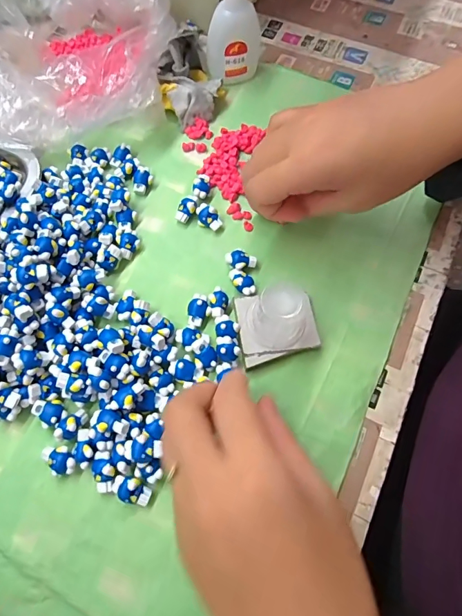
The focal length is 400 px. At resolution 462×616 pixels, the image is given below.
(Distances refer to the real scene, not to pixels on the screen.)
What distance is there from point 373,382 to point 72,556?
202mm

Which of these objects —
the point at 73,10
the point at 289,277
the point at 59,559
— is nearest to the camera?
the point at 59,559

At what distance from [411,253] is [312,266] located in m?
0.072

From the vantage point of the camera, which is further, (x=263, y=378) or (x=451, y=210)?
(x=451, y=210)

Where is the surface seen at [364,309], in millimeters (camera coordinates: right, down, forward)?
(89, -1, 283)

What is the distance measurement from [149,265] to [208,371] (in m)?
0.089

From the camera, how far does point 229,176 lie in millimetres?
311

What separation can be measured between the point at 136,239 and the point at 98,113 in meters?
0.106

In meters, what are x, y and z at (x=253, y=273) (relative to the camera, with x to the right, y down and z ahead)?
(0.014, -0.027, 0.287)

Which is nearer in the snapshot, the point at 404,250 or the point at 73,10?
the point at 404,250

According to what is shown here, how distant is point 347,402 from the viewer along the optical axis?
10.21 inches

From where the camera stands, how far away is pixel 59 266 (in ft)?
0.850

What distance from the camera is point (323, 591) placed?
153 millimetres

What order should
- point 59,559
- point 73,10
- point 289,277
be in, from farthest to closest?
point 73,10, point 289,277, point 59,559

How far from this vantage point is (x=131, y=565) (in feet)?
0.734

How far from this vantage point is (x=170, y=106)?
32.1 cm

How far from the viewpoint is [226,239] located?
0.296m

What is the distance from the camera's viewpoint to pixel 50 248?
0.250 meters

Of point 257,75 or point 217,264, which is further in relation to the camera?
point 257,75

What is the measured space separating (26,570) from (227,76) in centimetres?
38.7

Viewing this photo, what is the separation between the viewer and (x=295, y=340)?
26.4cm

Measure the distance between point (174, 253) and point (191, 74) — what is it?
181mm

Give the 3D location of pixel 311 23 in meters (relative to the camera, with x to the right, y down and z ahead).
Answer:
(0.076, -0.277, 0.377)
